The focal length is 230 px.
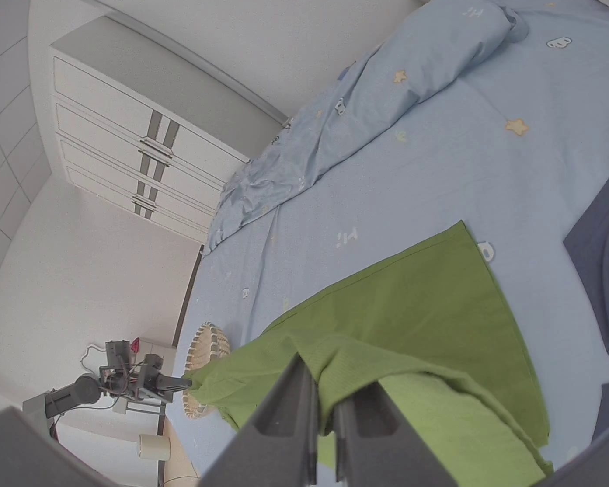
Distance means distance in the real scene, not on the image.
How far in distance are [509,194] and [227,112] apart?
1545 millimetres

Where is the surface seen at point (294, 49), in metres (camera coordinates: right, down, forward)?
(-0.081, -1.177, 1.109)

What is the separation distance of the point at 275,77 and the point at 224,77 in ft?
1.169

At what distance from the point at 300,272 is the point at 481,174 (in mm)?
386

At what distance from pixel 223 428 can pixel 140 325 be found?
9.593 feet

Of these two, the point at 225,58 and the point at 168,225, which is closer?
the point at 225,58

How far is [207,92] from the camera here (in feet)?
4.044

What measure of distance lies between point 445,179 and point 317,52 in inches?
52.82

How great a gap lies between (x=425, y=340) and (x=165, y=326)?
11.367 ft

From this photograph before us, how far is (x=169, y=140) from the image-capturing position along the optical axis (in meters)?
1.230

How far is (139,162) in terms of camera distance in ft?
4.656

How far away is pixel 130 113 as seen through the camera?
3.426 feet

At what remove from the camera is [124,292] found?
7.810 ft

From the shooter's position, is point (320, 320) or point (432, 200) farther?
point (320, 320)

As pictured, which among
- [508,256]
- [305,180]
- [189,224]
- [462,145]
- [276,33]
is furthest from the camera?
[189,224]

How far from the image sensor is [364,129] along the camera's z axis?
1.559 feet

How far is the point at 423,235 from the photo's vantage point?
0.295m

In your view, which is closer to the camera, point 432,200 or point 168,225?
point 432,200

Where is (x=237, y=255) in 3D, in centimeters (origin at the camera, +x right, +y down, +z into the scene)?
(-26.2, 5.0, 87.5)

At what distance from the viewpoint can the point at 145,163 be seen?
1.421 meters

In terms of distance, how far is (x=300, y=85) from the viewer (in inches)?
52.29

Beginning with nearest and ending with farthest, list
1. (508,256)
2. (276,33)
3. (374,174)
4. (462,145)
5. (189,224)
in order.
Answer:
(508,256) < (462,145) < (374,174) < (276,33) < (189,224)

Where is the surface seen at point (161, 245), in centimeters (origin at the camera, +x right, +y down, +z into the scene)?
(-172.4, 3.0, 248.7)
